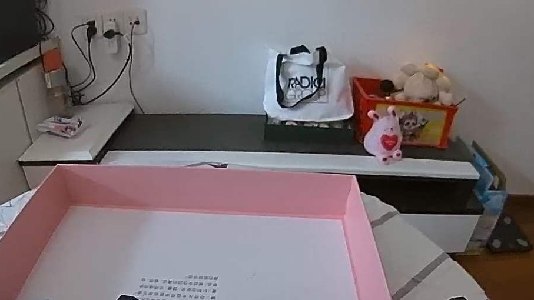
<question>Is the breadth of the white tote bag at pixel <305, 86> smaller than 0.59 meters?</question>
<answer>yes</answer>
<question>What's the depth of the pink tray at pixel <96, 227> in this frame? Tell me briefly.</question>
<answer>Around 0.278 meters.</answer>
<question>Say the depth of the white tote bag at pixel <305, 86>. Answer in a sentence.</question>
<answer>It's 1.051 meters away.</answer>
